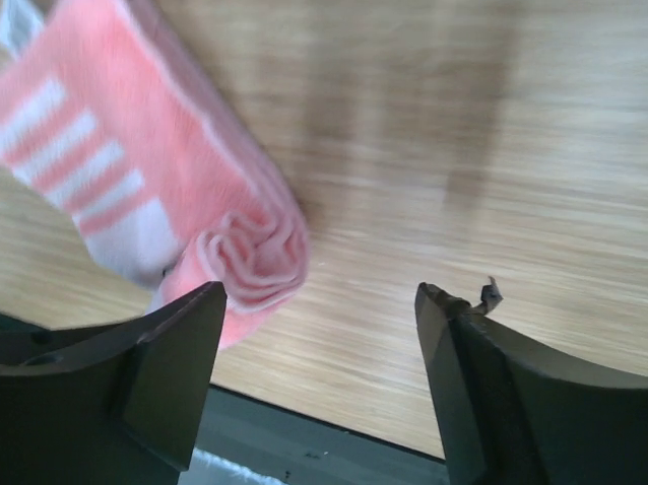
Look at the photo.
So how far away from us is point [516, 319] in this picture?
19.6 cm

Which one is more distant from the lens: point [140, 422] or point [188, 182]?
point [188, 182]

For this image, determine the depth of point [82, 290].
31.8 cm

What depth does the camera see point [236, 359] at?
29.7 cm

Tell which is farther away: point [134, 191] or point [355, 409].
point [355, 409]

